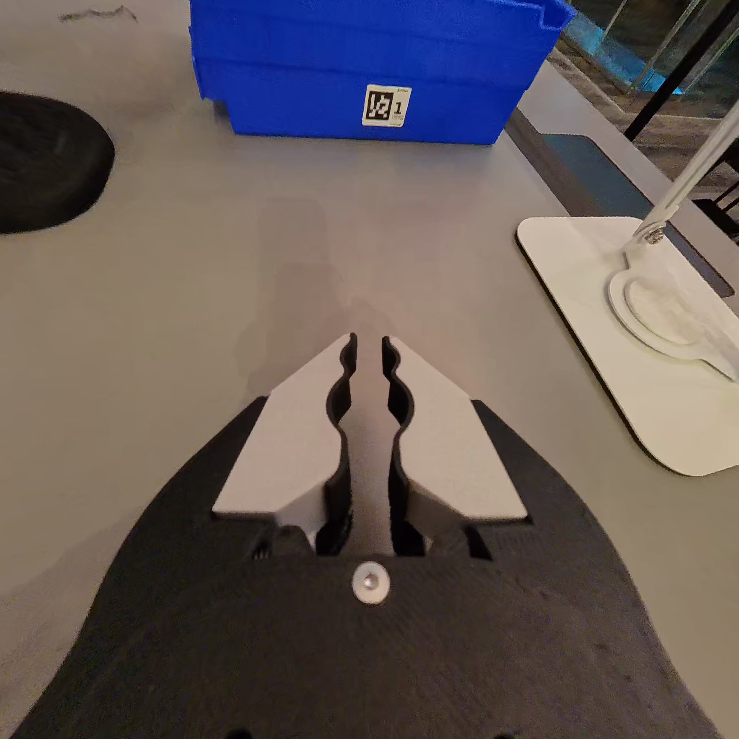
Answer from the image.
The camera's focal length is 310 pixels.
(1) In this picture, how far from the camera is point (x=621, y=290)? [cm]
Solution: 24.5 cm.
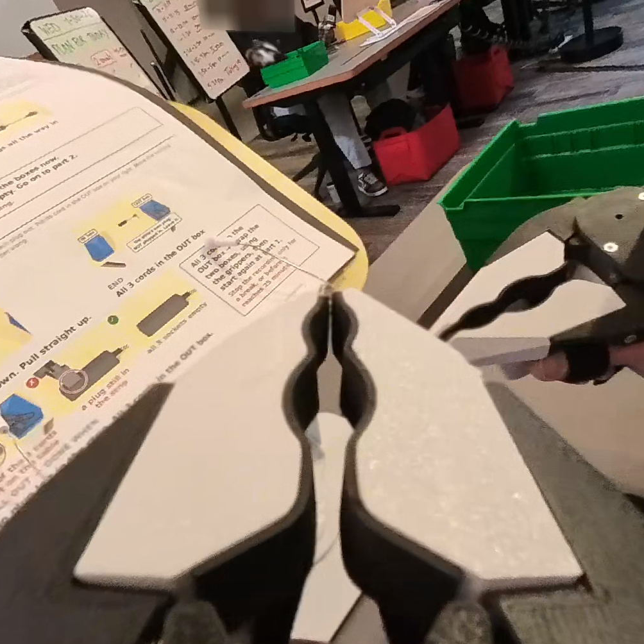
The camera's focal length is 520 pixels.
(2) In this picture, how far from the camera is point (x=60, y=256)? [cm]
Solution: 33.4 cm.
